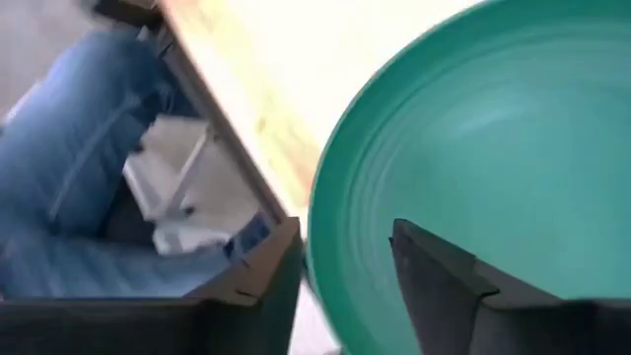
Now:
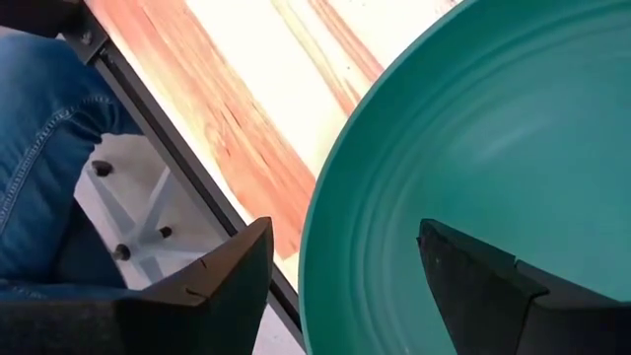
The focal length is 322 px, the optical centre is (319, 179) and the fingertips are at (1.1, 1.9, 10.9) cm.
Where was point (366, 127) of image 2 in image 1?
[361, 111]
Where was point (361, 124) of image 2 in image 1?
[360, 110]
